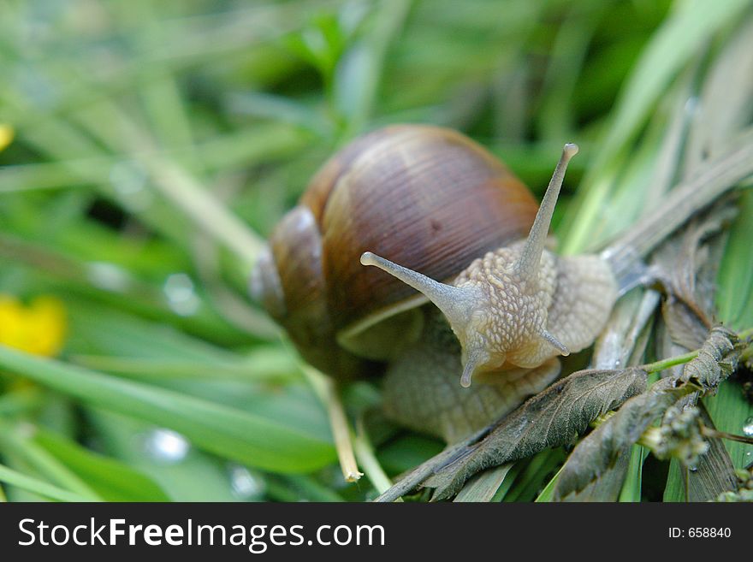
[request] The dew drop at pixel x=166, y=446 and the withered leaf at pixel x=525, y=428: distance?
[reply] 5 cm
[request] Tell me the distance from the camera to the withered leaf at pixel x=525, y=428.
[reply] 11 cm
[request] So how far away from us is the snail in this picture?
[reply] 12 cm
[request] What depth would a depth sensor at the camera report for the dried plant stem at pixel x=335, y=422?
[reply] 13 cm
